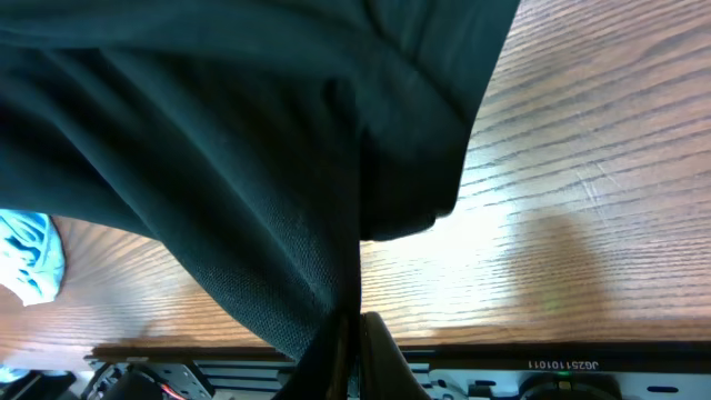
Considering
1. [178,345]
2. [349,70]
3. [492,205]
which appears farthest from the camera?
[178,345]

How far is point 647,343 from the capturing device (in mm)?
239

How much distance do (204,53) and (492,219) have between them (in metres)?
0.215

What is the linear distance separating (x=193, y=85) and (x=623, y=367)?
34.8 cm

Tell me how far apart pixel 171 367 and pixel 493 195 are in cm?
44.8

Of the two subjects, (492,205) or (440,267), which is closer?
(492,205)

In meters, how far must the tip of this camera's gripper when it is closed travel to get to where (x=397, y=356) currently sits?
0.029

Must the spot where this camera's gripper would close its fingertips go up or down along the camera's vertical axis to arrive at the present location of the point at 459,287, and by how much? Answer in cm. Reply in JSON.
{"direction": "down", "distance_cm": 3.5}

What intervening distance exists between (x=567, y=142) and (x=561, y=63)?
0.045 meters

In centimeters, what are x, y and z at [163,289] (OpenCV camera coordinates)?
(-22.0, 10.6, 41.8)

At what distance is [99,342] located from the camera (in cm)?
55.3

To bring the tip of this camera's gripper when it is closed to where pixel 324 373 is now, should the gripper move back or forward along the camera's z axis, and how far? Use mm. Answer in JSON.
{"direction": "back", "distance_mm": 34}

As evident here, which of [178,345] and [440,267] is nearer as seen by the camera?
[440,267]

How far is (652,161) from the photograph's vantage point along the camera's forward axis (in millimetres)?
196

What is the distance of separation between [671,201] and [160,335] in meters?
0.544

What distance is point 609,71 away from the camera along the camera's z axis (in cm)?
18.3

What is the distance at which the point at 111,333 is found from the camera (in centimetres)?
52.3

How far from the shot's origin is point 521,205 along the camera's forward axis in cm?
23.2

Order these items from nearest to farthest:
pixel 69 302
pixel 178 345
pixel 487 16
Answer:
pixel 487 16 → pixel 178 345 → pixel 69 302

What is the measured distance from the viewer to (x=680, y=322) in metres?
0.237

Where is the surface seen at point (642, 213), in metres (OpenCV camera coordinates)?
(0.172, 0.009, 0.211)

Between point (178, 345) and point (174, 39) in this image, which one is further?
point (178, 345)

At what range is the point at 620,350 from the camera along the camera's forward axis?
0.246 meters

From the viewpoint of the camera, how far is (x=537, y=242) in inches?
9.49

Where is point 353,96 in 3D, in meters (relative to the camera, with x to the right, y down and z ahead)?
(0.001, -0.060, 0.212)

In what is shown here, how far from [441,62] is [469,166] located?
0.069 m

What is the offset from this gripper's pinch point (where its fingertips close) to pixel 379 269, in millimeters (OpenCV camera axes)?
(23, 24, 203)
